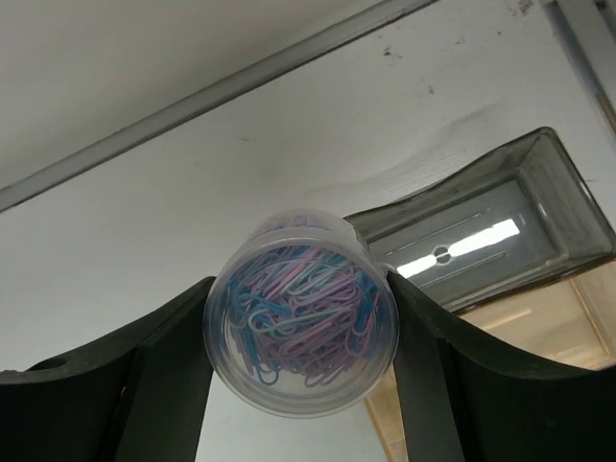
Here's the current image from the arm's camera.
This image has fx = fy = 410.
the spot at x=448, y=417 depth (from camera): 0.078 m
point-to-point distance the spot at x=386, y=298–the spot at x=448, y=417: 0.053 m
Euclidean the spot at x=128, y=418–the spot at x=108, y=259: 0.315 m
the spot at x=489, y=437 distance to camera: 0.060 m
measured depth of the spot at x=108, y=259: 0.361 m
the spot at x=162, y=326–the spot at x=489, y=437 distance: 0.073 m
